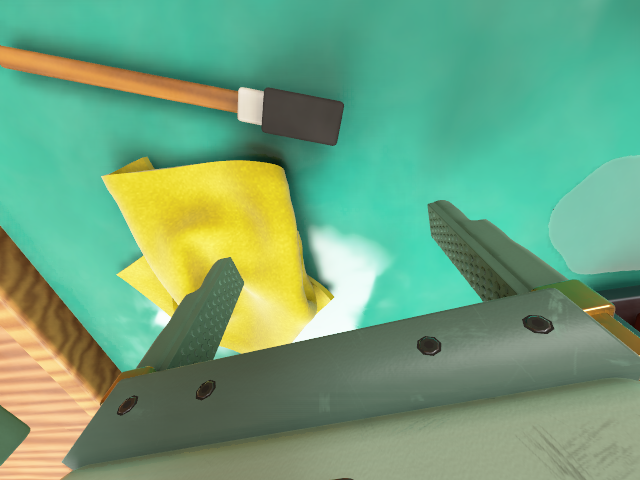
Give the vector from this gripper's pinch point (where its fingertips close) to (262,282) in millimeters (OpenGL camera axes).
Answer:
(-43, -25, -27)

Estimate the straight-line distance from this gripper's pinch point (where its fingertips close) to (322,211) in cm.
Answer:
4.0

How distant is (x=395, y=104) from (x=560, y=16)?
0.272 ft

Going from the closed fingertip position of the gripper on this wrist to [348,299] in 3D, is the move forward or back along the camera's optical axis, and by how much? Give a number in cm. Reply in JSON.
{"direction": "forward", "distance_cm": 6.4}

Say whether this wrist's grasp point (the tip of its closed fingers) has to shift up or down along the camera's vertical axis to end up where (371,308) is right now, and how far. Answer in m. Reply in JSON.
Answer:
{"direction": "down", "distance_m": 0.052}

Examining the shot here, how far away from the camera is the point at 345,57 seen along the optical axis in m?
0.146

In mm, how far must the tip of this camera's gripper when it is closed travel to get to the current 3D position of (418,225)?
71

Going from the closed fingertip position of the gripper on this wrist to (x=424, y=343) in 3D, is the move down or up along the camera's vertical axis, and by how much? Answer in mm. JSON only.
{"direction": "down", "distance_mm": 18}

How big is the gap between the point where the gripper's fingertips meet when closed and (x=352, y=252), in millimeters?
49

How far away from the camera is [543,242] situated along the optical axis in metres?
0.182

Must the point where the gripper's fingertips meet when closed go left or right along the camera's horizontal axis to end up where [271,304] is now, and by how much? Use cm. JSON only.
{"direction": "left", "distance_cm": 3.8}

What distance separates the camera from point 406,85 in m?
0.149

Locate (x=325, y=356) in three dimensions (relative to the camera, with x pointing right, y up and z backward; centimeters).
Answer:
(0.1, -2.6, -6.0)

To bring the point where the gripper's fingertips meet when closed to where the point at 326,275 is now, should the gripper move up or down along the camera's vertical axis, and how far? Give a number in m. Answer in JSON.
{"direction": "down", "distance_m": 0.024}

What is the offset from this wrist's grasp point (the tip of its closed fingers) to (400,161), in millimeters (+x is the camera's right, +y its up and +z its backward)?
(45, 52, -14)

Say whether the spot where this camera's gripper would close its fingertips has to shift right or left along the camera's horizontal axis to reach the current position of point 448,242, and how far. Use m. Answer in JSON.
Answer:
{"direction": "right", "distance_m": 0.053}

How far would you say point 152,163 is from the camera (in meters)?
0.181

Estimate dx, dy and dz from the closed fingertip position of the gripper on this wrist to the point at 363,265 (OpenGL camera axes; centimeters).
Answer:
(2.7, -1.5, -4.9)

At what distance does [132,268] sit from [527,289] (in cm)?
24.8

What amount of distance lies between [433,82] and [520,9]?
4.7 centimetres
